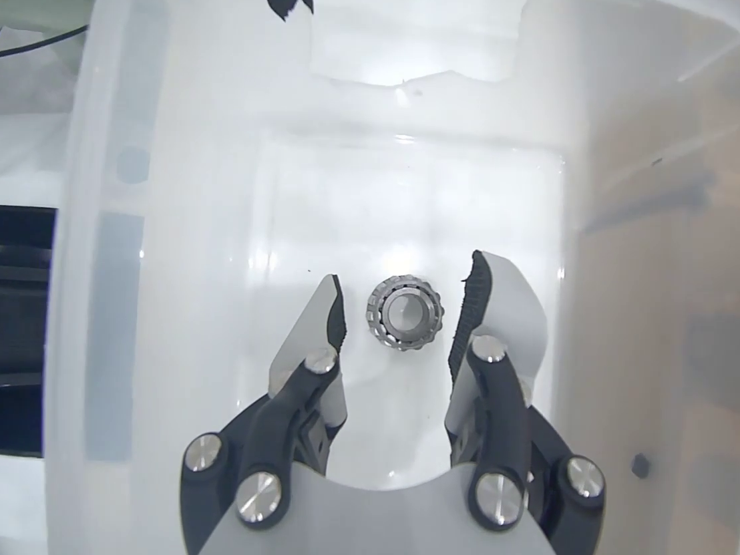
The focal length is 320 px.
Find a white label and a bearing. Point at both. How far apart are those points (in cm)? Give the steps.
White label: at (417, 25), depth: about 10.3 cm
Bearing: at (404, 316), depth: about 15.6 cm
Gap in the image plane: about 10.3 cm
Depth gap = 15.6 - 10.3 = 5.3 cm
Distance = sqrt(gap in the image plane^2 + depth gap^2) = sqrt(10.3^2 + 5.3^2) = 11.6 cm
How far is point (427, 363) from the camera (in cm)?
16.6
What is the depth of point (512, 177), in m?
0.173
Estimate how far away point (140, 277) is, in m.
0.155
